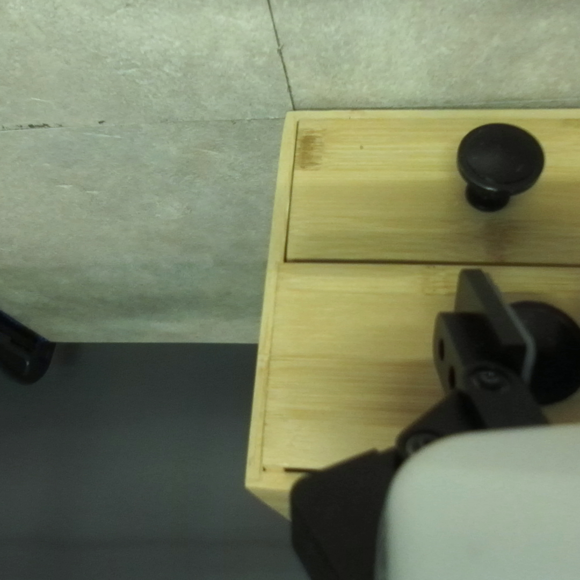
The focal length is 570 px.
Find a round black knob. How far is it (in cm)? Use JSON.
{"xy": [498, 152], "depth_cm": 20.7}
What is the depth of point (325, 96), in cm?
25.1
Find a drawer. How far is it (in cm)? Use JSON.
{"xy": [380, 210], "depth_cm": 22.7}
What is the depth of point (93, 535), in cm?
55.4
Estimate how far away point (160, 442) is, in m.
0.577
